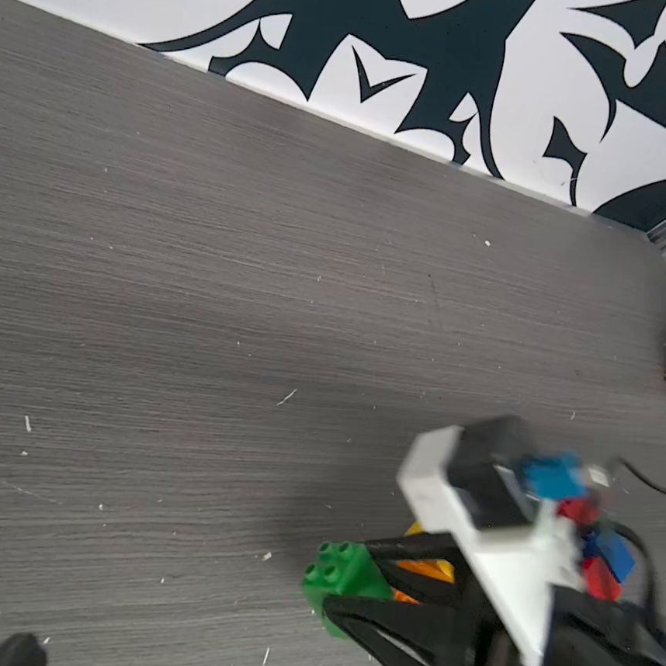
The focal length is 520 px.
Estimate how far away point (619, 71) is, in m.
0.62
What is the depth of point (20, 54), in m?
0.45
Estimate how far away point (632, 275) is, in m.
0.75
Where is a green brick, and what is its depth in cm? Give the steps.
Location: (345, 572)
Edges: (311, 606), (374, 563)
Apparent size = √((374 − 311)² + (606 − 563)²) = 76 px
Real size ≈ 4.1 cm
Depth = focal length × real size / apparent size = 520 × 4.1 / 76 = 28.1 cm
